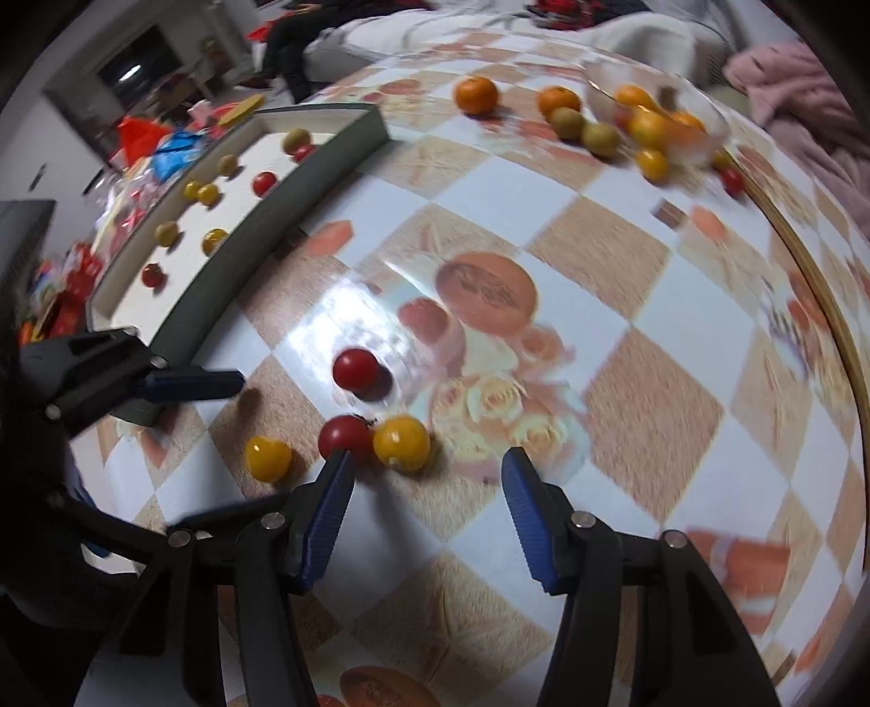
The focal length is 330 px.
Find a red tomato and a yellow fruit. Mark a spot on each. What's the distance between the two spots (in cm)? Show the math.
Red tomato: at (354, 369), depth ≈ 13.8 cm
Yellow fruit: at (403, 445), depth ≈ 11.9 cm
Gap in the image plane ≈ 3.5 cm
Depth gap = 13.8 - 11.9 = 1.9 cm
Total distance = sqrt(gap in the image plane^2 + depth gap^2) = sqrt(3.5^2 + 1.9^2) = 4.0 cm
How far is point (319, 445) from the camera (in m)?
0.129
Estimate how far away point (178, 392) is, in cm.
12.8
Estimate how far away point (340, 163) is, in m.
0.202
